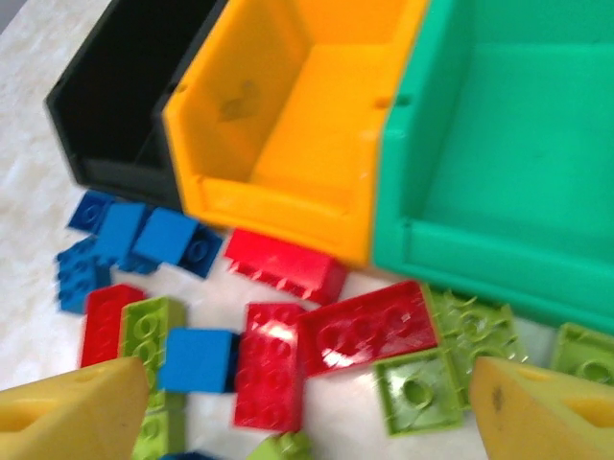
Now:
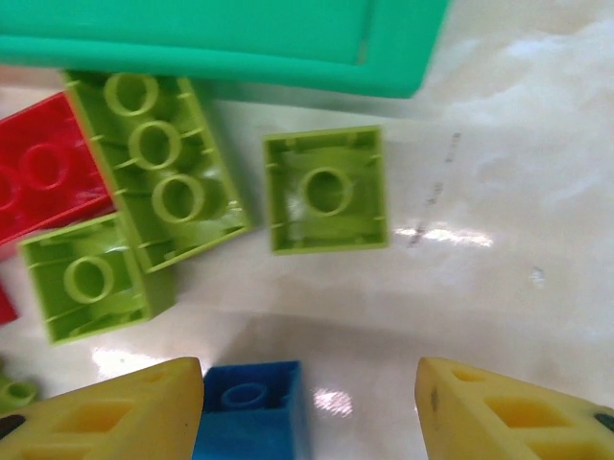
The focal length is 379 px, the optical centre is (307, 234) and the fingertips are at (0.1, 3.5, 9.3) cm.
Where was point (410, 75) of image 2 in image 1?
out of view
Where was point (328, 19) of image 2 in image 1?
out of view
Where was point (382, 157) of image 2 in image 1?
out of view
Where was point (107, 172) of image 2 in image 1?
[439, 332]
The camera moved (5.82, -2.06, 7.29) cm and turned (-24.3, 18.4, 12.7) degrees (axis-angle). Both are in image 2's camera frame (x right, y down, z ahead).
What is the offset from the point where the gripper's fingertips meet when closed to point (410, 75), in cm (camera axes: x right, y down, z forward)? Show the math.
Match in image 1: out of view, so can't triangulate
Depth ≈ 8.7 cm
Right of the camera = (x - centre x) · depth / focal length = (410 - 307) · 8.7 / 379 = 2.4 cm
Down from the camera = (y - centre y) · depth / focal length = (75 - 234) · 8.7 / 379 = -3.6 cm
From the fingertips = (right, down, depth) - fingertips = (2.4, -3.6, 8.7) - (0.1, 3.5, 9.3) = (2.3, -7.1, -0.6) cm
If I closed now, would that point be between the fingertips? no
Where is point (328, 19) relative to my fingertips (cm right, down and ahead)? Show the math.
Match in image 1: out of view, so can't triangulate
Depth ≈ 8.1 cm
Right of the camera = (x - centre x) · depth / focal length = (328 - 307) · 8.1 / 379 = 0.4 cm
Down from the camera = (y - centre y) · depth / focal length = (19 - 234) · 8.1 / 379 = -4.6 cm
From the fingertips = (right, down, depth) - fingertips = (0.4, -4.6, 8.1) - (0.1, 3.5, 9.3) = (0.3, -8.1, -1.2) cm
If I closed now, would that point be between the fingertips? no
